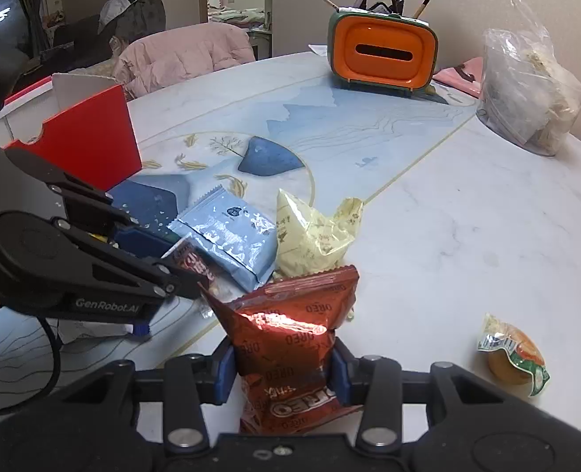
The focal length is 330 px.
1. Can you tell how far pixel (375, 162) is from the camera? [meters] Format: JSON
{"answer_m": 0.36}
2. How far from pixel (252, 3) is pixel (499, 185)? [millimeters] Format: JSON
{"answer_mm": 4331}
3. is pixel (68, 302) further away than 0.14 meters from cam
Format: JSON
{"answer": false}
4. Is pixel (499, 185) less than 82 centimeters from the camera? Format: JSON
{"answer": true}
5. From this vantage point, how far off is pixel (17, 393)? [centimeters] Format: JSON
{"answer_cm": 16}
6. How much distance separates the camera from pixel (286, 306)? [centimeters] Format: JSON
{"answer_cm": 13}
